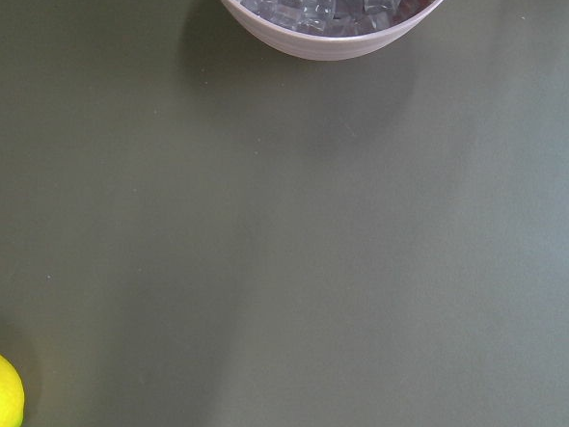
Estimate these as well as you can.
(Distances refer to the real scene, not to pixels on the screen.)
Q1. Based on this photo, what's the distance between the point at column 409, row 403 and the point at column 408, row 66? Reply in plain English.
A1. Going straight from the point at column 409, row 403 to the point at column 408, row 66 covers 279 millimetres.

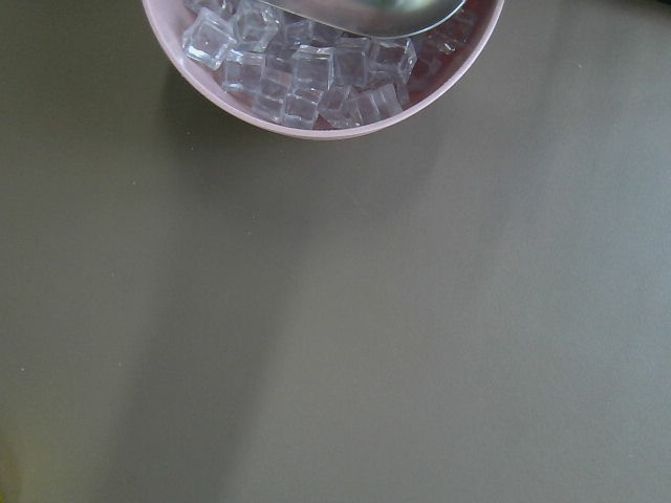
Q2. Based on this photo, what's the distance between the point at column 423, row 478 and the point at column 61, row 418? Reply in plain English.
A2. Going straight from the point at column 423, row 478 to the point at column 61, row 418 covers 264 millimetres.

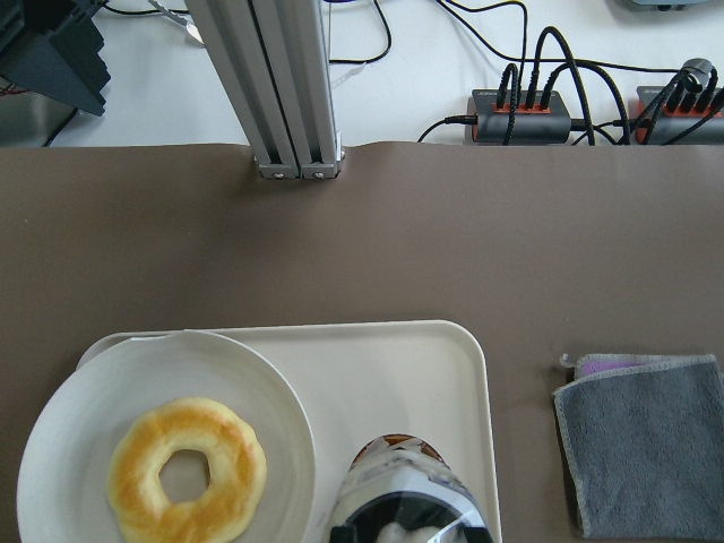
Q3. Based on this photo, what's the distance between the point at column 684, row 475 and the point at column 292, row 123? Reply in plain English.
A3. Going straight from the point at column 684, row 475 to the point at column 292, row 123 covers 370 millimetres.

